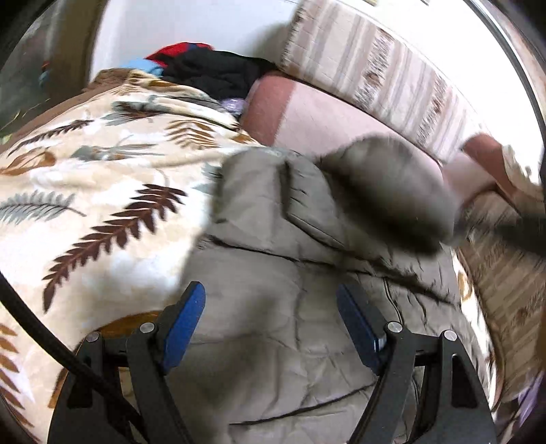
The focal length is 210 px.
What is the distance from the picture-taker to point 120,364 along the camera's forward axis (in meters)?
0.054

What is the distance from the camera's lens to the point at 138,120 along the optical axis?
0.339m

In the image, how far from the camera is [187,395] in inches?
3.60

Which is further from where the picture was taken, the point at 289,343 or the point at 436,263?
the point at 436,263

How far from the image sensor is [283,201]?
0.227 m

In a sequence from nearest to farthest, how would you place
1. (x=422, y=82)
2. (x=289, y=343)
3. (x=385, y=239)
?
1. (x=289, y=343)
2. (x=385, y=239)
3. (x=422, y=82)

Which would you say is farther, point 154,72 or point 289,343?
point 154,72

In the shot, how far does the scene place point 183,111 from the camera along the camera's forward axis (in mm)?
402

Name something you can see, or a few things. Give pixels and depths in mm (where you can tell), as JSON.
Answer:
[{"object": "leaf-print blanket", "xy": [85, 191]}, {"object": "padded jacket", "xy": [273, 328], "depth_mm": 151}, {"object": "pink bolster", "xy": [328, 116], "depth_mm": 487}]

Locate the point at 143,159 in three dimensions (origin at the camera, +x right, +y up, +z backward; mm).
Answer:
(-192, 102, -258)

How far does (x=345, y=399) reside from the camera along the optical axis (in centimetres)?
11.9

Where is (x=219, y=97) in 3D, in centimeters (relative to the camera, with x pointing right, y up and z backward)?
(-14.8, 36.9, -49.5)

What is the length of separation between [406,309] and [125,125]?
0.597 meters

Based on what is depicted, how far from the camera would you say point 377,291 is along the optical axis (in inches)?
9.35

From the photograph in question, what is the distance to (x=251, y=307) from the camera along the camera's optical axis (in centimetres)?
15.6

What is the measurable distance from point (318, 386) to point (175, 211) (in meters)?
0.230

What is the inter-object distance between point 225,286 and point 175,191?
0.511 feet

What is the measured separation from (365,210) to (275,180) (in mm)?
116
